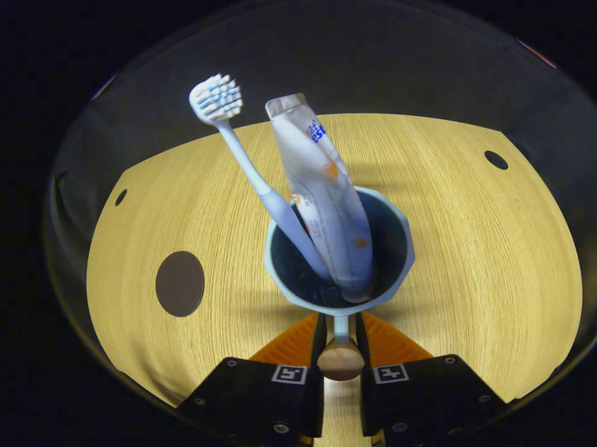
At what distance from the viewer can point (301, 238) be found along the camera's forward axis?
0.105m

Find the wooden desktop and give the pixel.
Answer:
(485, 261)

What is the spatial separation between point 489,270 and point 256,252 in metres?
0.278

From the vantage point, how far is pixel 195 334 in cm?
18.3

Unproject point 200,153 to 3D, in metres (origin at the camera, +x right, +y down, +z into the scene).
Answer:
(-0.214, -0.166, 0.361)

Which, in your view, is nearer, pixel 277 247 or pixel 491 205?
pixel 277 247

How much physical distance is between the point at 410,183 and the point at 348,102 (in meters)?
0.223

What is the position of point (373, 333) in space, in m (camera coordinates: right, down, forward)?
(0.041, 0.075, 0.095)

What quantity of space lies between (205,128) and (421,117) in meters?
0.475

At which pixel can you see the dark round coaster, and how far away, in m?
(180, 284), 0.220 m

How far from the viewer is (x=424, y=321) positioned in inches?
5.67

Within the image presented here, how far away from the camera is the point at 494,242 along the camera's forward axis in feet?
0.518

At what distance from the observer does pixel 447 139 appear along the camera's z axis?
25.8cm

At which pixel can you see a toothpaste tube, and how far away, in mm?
(320,186), 78 mm

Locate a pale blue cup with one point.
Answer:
(401, 248)

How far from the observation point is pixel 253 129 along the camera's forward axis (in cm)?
36.3

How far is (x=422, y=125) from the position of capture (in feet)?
0.937

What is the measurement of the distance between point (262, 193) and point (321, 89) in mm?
313

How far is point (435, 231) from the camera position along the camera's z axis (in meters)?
0.188

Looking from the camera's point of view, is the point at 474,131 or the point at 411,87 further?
the point at 474,131

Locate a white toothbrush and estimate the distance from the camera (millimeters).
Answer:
[236,148], 86 millimeters
